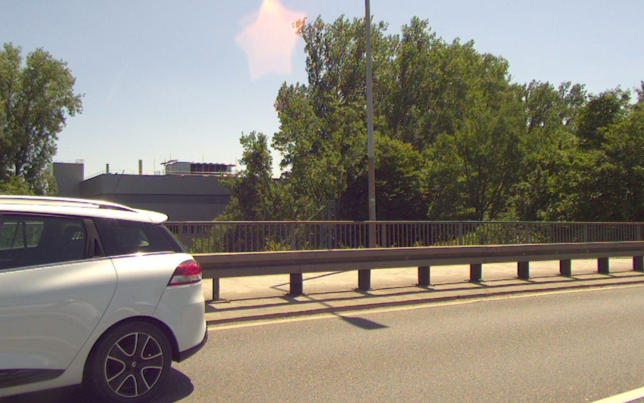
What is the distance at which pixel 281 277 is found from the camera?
10.1 metres

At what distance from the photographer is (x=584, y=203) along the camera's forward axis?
98.0 feet

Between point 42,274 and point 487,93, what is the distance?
71.4 metres

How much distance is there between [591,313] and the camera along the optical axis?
26.7 ft

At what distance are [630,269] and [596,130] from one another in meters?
22.3

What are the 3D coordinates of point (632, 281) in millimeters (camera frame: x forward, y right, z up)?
(11908, 5920, -1472)

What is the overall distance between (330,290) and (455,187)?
122 ft

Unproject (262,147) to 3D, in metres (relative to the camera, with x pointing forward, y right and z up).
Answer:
(45.02, -4.78, 4.16)

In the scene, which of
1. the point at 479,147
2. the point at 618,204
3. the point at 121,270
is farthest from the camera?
the point at 479,147

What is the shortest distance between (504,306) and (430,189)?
45759 millimetres

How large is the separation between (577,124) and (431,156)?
1678 cm

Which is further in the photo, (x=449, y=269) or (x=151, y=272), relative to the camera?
(x=449, y=269)

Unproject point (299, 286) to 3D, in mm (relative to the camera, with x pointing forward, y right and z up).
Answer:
(8697, -362, -1231)

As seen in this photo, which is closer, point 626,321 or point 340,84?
point 626,321

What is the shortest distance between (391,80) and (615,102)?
1203 inches

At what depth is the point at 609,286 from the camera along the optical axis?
11016mm

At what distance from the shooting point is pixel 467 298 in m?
8.96

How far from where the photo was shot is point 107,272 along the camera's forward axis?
3916 millimetres

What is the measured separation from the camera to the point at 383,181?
48.2 m

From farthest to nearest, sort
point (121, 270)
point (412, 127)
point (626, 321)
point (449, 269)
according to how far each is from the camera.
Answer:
point (412, 127)
point (449, 269)
point (626, 321)
point (121, 270)

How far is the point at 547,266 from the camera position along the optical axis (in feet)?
43.0

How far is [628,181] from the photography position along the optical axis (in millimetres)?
35341

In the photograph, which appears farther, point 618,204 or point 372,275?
point 618,204
